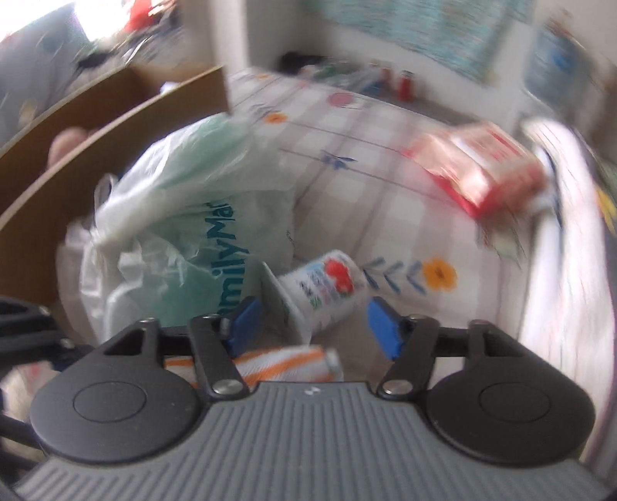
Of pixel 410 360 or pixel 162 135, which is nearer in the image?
pixel 410 360

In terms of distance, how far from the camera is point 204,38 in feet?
4.727

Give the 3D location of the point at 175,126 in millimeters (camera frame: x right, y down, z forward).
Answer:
(-162, -132, 286)

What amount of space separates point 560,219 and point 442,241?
149 mm

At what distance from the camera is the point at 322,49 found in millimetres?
1695

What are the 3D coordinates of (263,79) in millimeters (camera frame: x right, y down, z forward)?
(-117, -360, 564)

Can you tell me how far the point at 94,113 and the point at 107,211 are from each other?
1.359ft

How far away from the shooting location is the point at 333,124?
0.427m

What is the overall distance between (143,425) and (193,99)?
341 mm

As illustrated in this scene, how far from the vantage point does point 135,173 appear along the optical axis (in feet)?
0.559

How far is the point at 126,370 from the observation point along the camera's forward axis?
0.055m

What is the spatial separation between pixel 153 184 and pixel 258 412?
0.160 metres

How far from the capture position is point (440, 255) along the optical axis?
0.883 feet

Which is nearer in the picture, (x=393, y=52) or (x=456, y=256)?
(x=456, y=256)

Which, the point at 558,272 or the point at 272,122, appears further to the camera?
the point at 272,122

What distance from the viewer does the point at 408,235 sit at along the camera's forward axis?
0.286m

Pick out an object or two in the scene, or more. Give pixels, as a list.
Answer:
- striped towel (285, 364)
- white yogurt cup (324, 293)

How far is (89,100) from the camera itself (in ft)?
1.138
